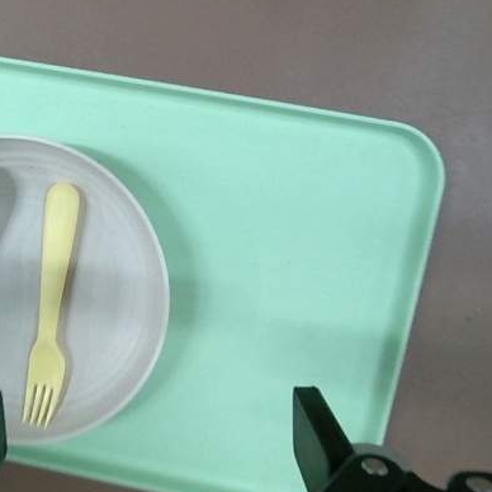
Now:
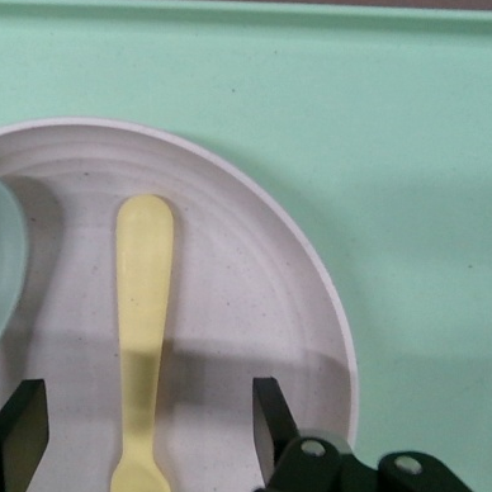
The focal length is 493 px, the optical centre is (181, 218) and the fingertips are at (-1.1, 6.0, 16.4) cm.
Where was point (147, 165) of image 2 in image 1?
[67, 166]
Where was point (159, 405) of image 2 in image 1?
[62, 310]
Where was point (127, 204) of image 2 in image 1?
[53, 187]
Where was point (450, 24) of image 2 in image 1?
[250, 105]
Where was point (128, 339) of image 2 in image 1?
[47, 268]
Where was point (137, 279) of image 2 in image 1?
[55, 233]
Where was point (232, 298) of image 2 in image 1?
[112, 249]
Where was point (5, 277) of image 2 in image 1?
out of view
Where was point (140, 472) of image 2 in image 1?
[47, 348]
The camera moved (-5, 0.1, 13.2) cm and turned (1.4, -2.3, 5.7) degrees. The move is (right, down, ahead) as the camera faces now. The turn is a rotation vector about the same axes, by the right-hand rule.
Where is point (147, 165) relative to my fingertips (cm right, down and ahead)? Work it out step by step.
Match in image 1: (67, 166)
Lens distortion: small
Without the rotation = (67, 166) rotated by (-1.4, 2.3, -5.7) degrees = (84, 189)
Parallax in x = 84 - 147 = -63 px
Pixels from centre = 84 - 181 = -97 px
Depth = (focal length · move right - pixels from centre · move ahead) / parallax = (493 · (-5) - (-97) · 13.2) / (-63) = (-2465 - (-1280.4)) / (-63) = -1184.6 / (-63) = 18.8 cm
Right of the camera = (x - centre x) · depth / focal length = (147 - 181) · 18.8 / 493 = -1.3 cm
Down from the camera = (y - centre y) · depth / focal length = (165 - 218) · 18.8 / 493 = -2.0 cm
From the fingertips = (right, down, depth) - fingertips = (-1.3, -2.0, 18.8) - (-1.1, 6.0, 16.4) = (-0.2, -8.0, 2.4) cm
Is that point where the fingertips would close? no
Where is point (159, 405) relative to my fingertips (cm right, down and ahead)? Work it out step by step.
Match in image 1: (62, 310)
Lens distortion: small
Without the rotation = (62, 310) rotated by (-1.4, 2.3, -5.7) degrees = (92, 332)
Parallax in y = 332 - 405 = -73 px
Pixels from centre = 332 - 218 = 114 px
Depth = (focal length · move down - pixels from centre · move ahead) / parallax = (493 · 0.1 - 114 · 13.2) / (-73) = (49.3 - 1504.8) / (-73) = -1455.5 / (-73) = 19.9 cm
Right of the camera = (x - centre x) · depth / focal length = (159 - 181) · 19.9 / 493 = -0.9 cm
Down from the camera = (y - centre y) · depth / focal length = (405 - 218) · 19.9 / 493 = 7.5 cm
From the fingertips = (right, down, depth) - fingertips = (-0.9, 7.5, 19.9) - (-1.1, 6.0, 16.4) = (0.2, 1.5, 3.5) cm
Is that point where the fingertips would close? no
